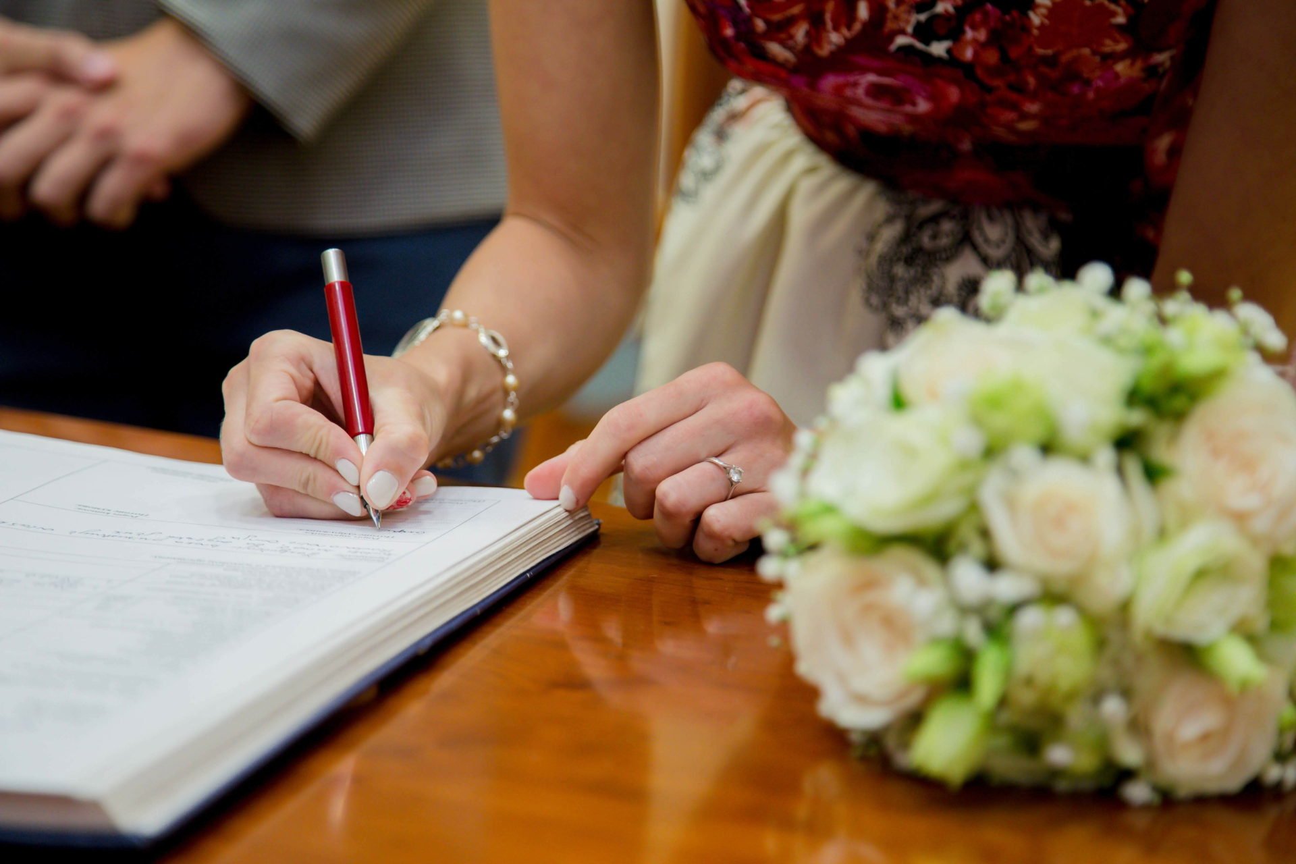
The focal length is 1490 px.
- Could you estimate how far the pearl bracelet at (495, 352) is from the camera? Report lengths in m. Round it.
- 0.76 m
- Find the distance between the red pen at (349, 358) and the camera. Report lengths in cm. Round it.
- 61 cm
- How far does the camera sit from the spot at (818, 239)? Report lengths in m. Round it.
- 0.89 m
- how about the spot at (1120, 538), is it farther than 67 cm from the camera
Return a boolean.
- false
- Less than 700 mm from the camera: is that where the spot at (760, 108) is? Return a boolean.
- false
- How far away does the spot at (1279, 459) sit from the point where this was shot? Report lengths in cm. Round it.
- 41 cm
